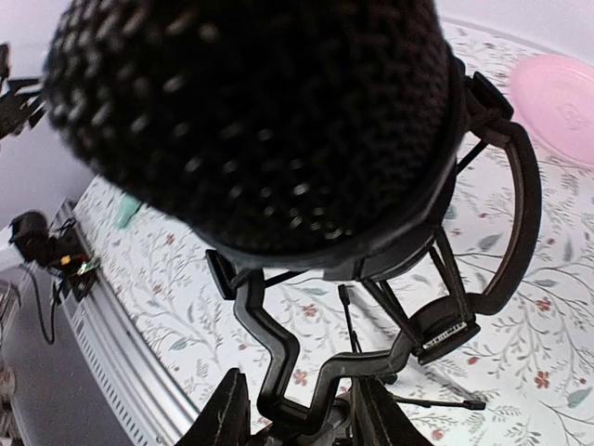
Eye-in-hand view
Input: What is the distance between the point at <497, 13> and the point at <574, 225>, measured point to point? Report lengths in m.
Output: roughly 0.374 m
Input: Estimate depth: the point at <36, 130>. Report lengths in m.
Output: roughly 0.516 m
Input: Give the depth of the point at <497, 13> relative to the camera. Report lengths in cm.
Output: roughly 37.8 cm
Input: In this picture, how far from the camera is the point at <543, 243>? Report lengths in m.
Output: roughly 0.265 m
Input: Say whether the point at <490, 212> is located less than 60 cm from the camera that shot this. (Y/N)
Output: Y
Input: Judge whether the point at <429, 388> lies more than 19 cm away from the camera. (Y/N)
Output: Y
